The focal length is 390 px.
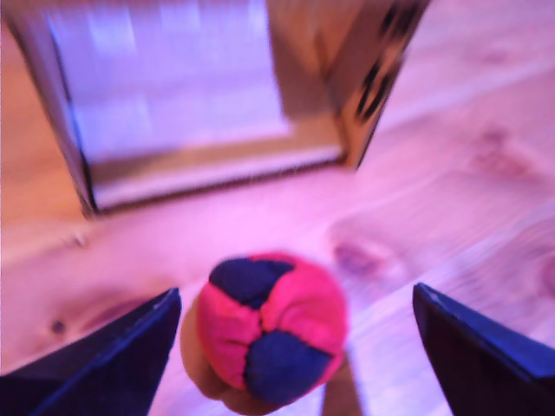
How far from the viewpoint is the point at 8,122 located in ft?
0.71

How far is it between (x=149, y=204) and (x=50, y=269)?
0.169 feet

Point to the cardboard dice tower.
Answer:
(199, 105)

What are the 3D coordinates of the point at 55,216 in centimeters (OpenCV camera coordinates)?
(-10.7, 0.2, 18.7)

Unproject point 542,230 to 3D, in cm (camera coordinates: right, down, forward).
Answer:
(14.3, 1.1, 21.4)

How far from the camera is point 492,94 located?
282 millimetres

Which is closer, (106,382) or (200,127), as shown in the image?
(106,382)

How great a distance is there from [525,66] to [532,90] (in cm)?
3.2

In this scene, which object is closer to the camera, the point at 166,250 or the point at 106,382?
the point at 106,382

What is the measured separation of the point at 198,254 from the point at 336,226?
71mm

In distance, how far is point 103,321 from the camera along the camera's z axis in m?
0.16

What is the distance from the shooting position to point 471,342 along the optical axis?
0.09 m

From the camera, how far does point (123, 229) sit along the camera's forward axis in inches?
7.35

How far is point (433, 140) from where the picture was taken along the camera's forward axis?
247mm

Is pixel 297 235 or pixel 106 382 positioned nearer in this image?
pixel 106 382

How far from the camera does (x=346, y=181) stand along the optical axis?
0.22 m

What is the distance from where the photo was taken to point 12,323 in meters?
0.16

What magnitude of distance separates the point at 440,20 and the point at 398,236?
23.4cm
